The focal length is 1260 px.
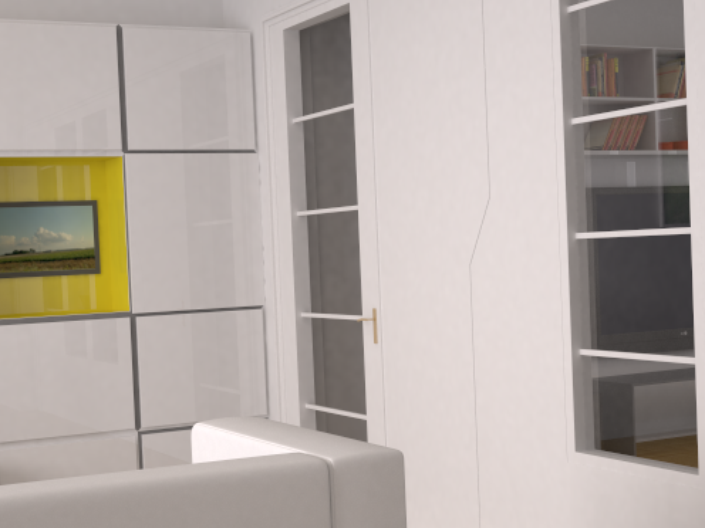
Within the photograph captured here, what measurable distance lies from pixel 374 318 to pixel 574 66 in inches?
65.5

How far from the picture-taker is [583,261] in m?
4.49

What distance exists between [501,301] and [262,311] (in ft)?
7.03

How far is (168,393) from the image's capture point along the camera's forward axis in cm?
645

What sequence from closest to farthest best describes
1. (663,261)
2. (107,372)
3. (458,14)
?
(663,261), (458,14), (107,372)

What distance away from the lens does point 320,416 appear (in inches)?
261

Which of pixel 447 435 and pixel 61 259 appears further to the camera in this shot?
pixel 61 259

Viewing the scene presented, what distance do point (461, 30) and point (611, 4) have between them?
83 centimetres

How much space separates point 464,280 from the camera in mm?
5062

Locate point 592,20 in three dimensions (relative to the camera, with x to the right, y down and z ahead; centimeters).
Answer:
(82, -84, 440)

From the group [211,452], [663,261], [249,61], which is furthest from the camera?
[249,61]

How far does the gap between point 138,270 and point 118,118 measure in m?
0.78

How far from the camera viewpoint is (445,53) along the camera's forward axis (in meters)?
5.12

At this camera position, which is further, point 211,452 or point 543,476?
point 543,476

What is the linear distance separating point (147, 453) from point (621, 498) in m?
2.88

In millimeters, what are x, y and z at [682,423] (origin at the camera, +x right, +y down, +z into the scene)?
(1058, 514, 4088)

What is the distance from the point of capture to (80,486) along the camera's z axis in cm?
237

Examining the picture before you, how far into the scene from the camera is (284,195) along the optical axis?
6.44 m

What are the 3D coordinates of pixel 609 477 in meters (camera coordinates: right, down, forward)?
(0.88, 0.73, 4.34)

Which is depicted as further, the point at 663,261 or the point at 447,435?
the point at 447,435

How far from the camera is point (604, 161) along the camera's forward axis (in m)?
4.37

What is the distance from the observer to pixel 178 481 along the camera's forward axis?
2.44 m

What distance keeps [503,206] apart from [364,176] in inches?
41.6
